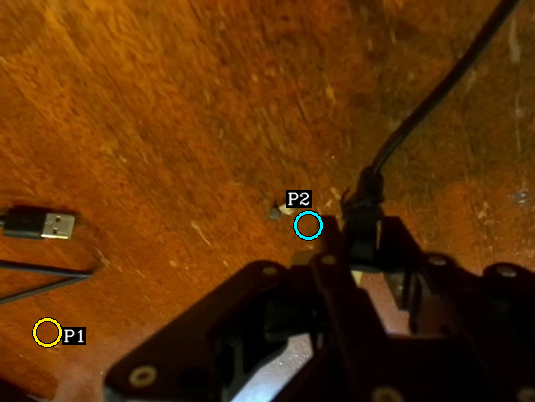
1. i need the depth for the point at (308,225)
approximately 224 millimetres
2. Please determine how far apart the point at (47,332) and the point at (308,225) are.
approximately 194 millimetres
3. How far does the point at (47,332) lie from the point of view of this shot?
approximately 280 millimetres
